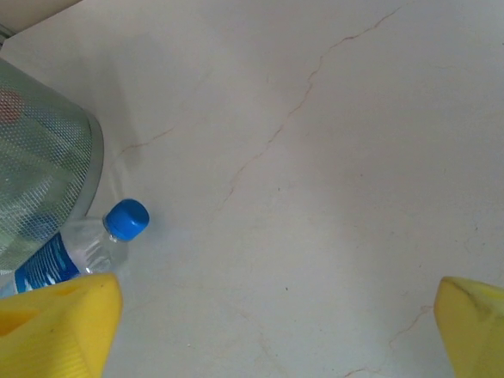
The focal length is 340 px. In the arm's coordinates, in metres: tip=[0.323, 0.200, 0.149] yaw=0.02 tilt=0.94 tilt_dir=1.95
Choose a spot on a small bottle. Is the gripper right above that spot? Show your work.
Small bottle: at (89, 245)
Where the gripper would land: (373, 302)
Error right in the picture ≈ -0.229 m
Error up in the picture ≈ 0.046 m
Picture right, in the arm's axes = (cos(yaw), sin(yaw)) = (cos(0.02), sin(0.02)) = (1.000, 0.020)
Picture up, in the arm's axes = (-sin(yaw), cos(yaw)) = (-0.020, 1.000)
Move = error right × picture right + error up × picture up = -0.229 × (1.000, 0.020) + 0.046 × (-0.020, 1.000) = (-0.230, 0.041) m
New position = tip + move = (0.323, 0.200) + (-0.230, 0.041) = (0.093, 0.241) m
Length of the move = √((-0.230)² + 0.041²) = 0.234 m
Lined up (within 0.02 m)? 0.234 ≥ 0.02, so no
